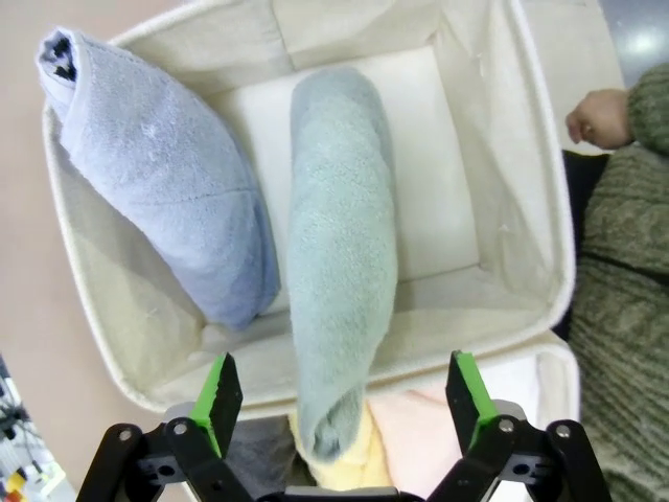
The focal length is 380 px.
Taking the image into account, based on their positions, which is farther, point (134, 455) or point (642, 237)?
point (642, 237)

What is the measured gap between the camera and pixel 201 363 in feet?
0.818

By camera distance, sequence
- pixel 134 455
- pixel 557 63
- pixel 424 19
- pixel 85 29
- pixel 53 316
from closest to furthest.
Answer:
pixel 134 455 < pixel 424 19 < pixel 85 29 < pixel 53 316 < pixel 557 63

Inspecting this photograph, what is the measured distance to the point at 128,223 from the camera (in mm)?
245

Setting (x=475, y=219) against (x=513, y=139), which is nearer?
(x=513, y=139)

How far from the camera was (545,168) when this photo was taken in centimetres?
18.7

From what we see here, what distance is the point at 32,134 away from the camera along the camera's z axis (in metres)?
0.301

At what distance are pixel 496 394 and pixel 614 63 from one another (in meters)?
1.505

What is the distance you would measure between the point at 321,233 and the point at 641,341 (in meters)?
0.256

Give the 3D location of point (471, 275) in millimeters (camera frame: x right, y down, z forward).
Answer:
(113, 12, 302)

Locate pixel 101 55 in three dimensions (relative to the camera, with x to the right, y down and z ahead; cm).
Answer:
(-10.4, -9.1, 12.8)

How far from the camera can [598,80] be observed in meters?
1.050

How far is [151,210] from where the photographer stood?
191mm

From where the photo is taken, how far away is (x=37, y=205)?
31.7cm

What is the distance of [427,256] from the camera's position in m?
0.318

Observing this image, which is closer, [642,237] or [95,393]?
[642,237]

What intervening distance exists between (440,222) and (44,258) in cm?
40.9

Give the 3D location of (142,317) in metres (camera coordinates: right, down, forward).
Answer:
(-0.136, 0.040, 0.242)

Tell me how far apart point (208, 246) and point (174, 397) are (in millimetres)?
99

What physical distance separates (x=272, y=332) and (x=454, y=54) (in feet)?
0.827

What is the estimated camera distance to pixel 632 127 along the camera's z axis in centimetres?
27.2

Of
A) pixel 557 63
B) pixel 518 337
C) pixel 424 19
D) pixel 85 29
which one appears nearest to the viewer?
pixel 518 337

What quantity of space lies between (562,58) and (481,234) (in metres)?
1.226
